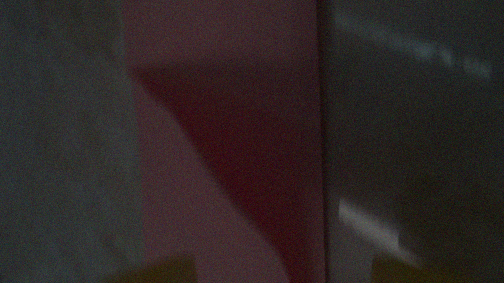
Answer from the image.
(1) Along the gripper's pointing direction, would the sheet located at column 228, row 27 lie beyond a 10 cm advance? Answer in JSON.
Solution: {"estimate": false}
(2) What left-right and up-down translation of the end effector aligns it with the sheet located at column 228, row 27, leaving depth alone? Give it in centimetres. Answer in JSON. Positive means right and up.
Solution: {"right_cm": -1.8, "up_cm": 5.5}
